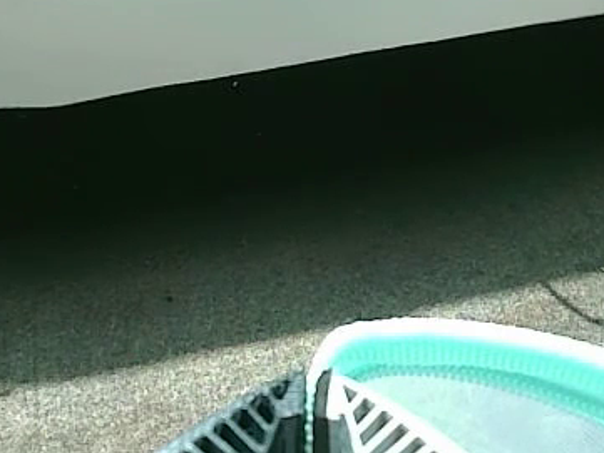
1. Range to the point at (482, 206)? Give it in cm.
30.6
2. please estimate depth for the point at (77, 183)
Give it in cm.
34.7
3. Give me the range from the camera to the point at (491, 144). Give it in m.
0.321
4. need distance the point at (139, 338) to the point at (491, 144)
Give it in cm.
16.6
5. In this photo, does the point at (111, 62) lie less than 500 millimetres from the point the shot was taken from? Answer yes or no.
Yes
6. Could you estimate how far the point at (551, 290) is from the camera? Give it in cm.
28.2
